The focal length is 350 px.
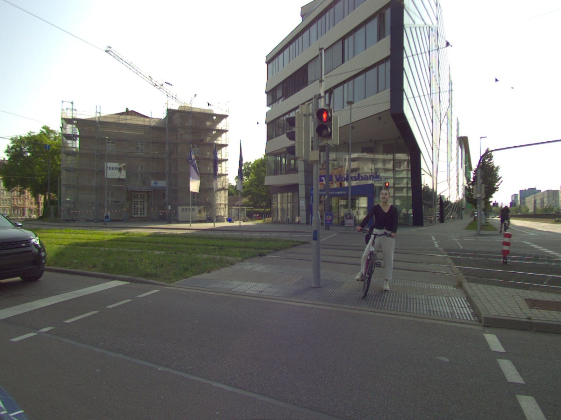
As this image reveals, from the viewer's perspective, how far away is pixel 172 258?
10501 mm

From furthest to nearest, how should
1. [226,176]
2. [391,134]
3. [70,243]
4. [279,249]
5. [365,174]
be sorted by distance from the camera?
[226,176] > [365,174] > [391,134] > [70,243] > [279,249]

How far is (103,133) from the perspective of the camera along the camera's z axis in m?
44.4

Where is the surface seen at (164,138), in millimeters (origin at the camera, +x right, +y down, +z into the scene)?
(-16073, -9560, 47637)

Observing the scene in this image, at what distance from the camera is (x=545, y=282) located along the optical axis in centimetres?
696

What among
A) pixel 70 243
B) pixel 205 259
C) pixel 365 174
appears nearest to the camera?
pixel 205 259

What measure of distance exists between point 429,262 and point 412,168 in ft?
74.0

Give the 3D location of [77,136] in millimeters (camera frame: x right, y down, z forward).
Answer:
(-24965, -8814, 41859)

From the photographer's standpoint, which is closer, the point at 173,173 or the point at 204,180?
the point at 173,173

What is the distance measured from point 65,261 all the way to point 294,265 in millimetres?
6420

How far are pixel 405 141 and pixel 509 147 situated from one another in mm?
12593

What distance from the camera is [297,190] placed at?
40835 millimetres

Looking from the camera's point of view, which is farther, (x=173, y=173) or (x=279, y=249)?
(x=173, y=173)

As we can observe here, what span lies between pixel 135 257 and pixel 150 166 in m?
37.6

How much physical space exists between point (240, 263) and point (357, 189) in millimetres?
25659

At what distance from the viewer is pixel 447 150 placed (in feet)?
180

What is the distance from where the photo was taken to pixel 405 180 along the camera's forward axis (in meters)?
34.2

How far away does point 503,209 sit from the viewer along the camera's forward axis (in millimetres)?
25208

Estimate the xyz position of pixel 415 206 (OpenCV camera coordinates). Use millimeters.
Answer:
(11833, -275, 31346)

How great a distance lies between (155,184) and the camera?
45.5 m

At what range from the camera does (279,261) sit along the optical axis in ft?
33.1

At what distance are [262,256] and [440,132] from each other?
136ft

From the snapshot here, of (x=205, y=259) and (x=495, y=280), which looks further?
(x=205, y=259)
